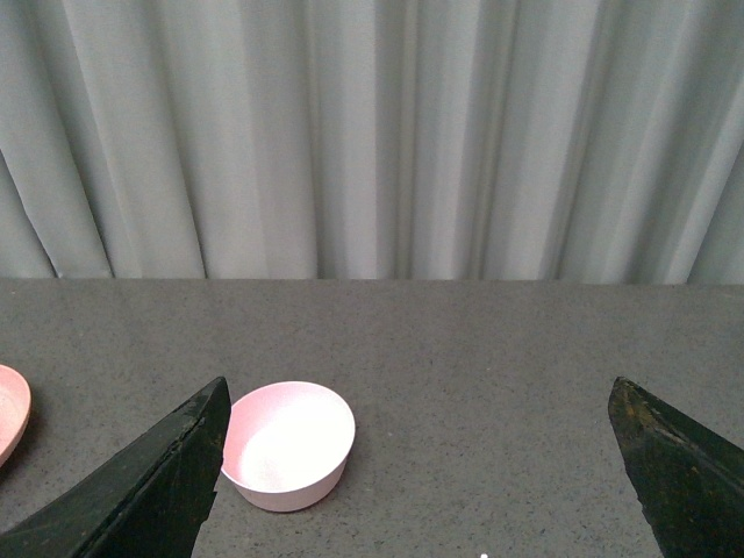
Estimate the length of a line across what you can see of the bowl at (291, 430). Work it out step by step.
Actual span ≈ 12.2 cm
Edge pixels: (274, 510), (301, 382)
Span in the image = √((301 - 274)² + (510 - 382)²) = 131 px
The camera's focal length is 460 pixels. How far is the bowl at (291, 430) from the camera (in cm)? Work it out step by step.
Depth = focal length · actual span / span in the image = 460 · 12.2 / 131 = 42.8 cm
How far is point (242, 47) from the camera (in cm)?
54.1
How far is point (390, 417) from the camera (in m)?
0.475
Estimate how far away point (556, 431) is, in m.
0.459
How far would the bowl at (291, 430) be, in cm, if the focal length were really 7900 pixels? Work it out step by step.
Depth = focal length · actual span / span in the image = 7900 · 12.2 / 131 = 735.7 cm
